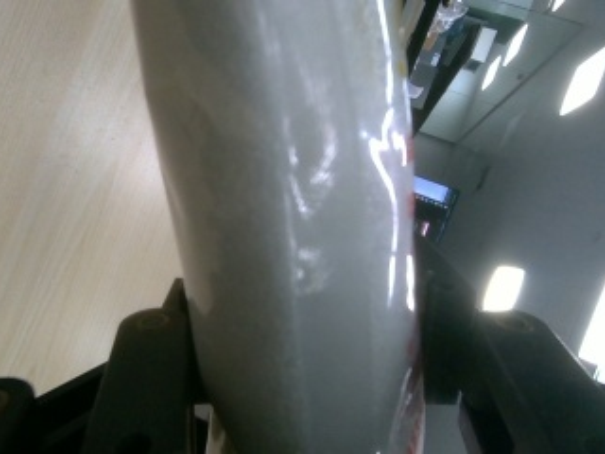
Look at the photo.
Which one is less deep in the scene, the surface at (354, 305) or the surface at (566, 241)?
the surface at (354, 305)

Estimate depth: the bag at (295, 190).
approximately 0.059 m

please estimate depth for the surface at (131, 231)
approximately 0.313 m

Compute the depth of the surface at (577, 127) in camera coordinates.
approximately 3.444 m

What is the depth value of the surface at (390, 157)?
approximately 0.065 m

How far is the surface at (95, 33) from me, looking through this camera?
approximately 0.200 m

